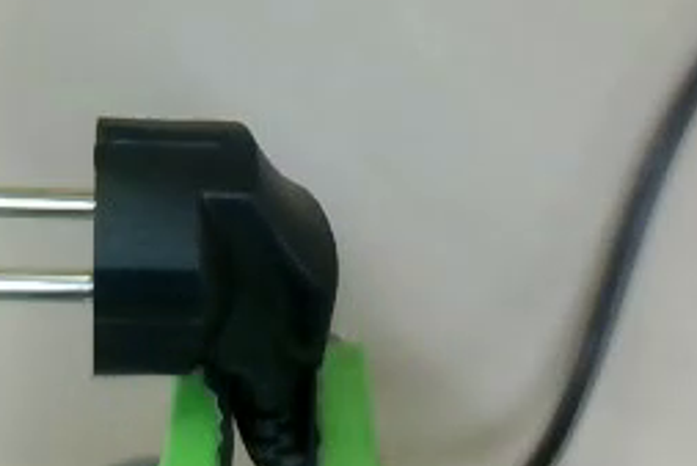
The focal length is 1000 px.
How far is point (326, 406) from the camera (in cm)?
12.7
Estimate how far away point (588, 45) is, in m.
0.239
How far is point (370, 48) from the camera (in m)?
0.245
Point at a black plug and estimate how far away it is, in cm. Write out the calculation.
Location: (210, 277)
Edges: (124, 374), (259, 150)
Apparent size = √((259 − 124)² + (374 − 150)²) = 262 px
Physical size ≈ 3.3 cm
Depth = focal length × physical size / apparent size = 1000 × 3.3 / 262 = 12.6 cm
